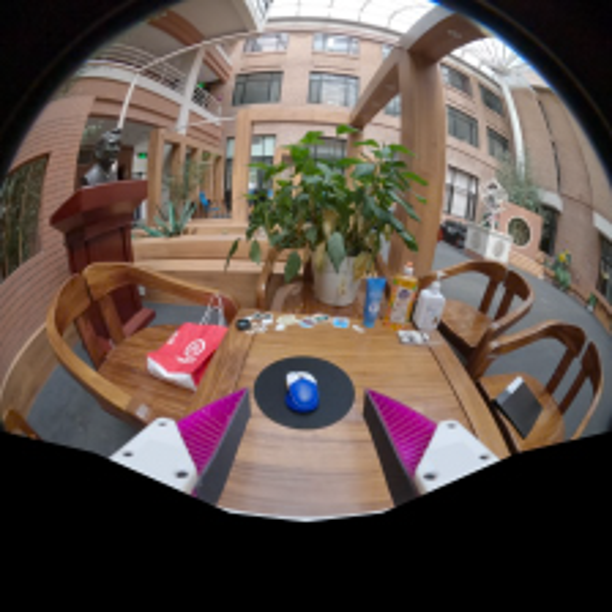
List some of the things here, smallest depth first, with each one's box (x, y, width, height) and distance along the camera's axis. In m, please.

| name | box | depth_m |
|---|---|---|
| blue and white computer mouse | [287, 372, 33, 41] | 0.433 |
| round black mouse pad | [254, 355, 101, 74] | 0.487 |
| yellow bottle | [382, 262, 36, 69] | 0.666 |
| blue tube | [363, 279, 22, 49] | 0.684 |
| white pump bottle | [413, 273, 32, 58] | 0.695 |
| red paper bag | [148, 322, 79, 69] | 0.730 |
| wooden chair | [418, 262, 115, 110] | 1.083 |
| white plant pot | [311, 254, 50, 52] | 1.138 |
| wooden chair | [257, 246, 134, 68] | 1.192 |

